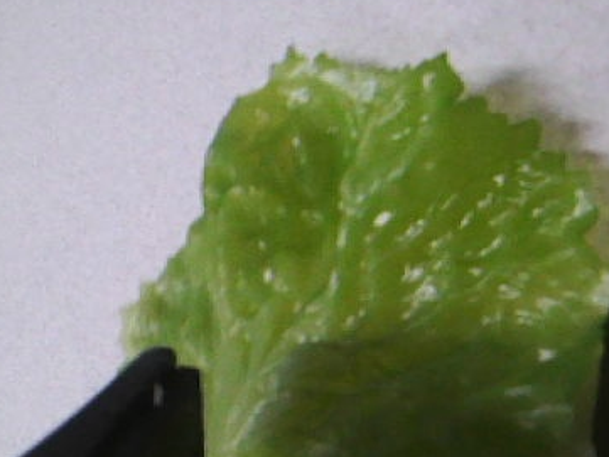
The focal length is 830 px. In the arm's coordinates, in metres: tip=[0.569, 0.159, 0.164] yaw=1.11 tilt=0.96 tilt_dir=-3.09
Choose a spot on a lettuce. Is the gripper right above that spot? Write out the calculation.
Lettuce: at (385, 294)
Spot straight below the gripper: (435, 411)
Offset right in the image ≈ -0.008 m
Offset up in the image ≈ 0.018 m
Image right, in the arm's axes = (cos(yaw), sin(yaw)) = (cos(1.11), sin(1.11)) = (0.445, 0.896)
Image up, in the arm's axes = (-sin(yaw), cos(yaw)) = (-0.896, 0.445)
Move = offset right · image right + offset up · image up = -0.008 · (0.445, 0.896) + 0.018 · (-0.896, 0.445) = (-0.020, 0.001) m
New position = tip + move = (0.569, 0.159) + (-0.020, 0.001) = (0.549, 0.160) m
Distance to move = √((-0.020)² + 0.001²) = 0.02002 m
Lined up (within 0.02 m)? 0.02002 ≥ 0.02, so no
